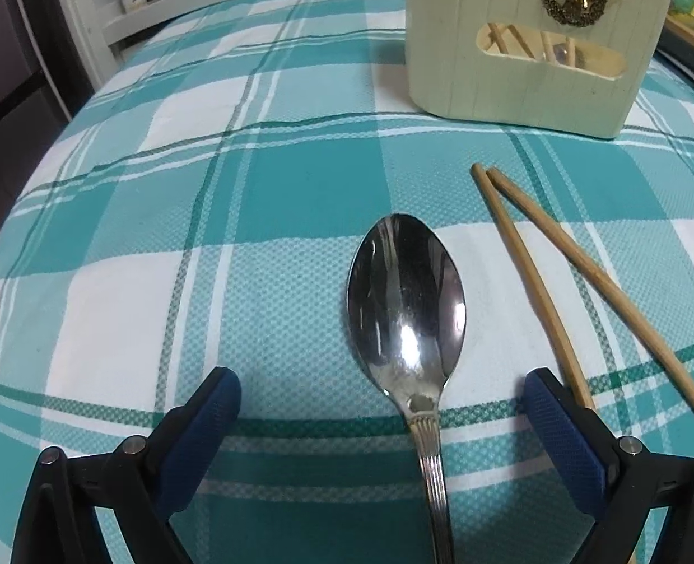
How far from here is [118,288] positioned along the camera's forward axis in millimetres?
143

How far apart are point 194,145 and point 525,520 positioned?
0.832 ft

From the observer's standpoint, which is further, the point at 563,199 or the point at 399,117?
the point at 399,117

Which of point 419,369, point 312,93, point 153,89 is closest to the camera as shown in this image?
point 419,369

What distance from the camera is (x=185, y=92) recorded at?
24.6 centimetres

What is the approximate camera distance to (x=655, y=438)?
0.268 ft

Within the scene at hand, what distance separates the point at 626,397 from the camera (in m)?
0.093

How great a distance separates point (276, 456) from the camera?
10.2cm

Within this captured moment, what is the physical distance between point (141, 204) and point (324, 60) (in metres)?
0.184

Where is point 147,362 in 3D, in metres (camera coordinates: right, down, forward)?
(-0.083, 0.033, 0.123)

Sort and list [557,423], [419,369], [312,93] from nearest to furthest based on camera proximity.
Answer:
[557,423], [419,369], [312,93]

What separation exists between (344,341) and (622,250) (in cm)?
13.7

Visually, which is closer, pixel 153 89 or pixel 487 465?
pixel 487 465

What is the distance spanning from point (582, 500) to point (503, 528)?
34mm

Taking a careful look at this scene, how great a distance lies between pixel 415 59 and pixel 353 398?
180 millimetres

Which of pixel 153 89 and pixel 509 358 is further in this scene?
pixel 153 89

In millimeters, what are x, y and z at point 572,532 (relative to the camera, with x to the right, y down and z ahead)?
(72, 85, 73)

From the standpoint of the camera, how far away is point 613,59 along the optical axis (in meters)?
0.122

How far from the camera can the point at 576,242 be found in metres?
0.133

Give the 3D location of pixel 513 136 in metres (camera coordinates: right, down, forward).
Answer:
(0.096, -0.085, 0.172)

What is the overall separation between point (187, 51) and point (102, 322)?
35.9 centimetres

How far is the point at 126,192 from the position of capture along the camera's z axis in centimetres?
18.2

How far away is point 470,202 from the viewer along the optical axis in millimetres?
149
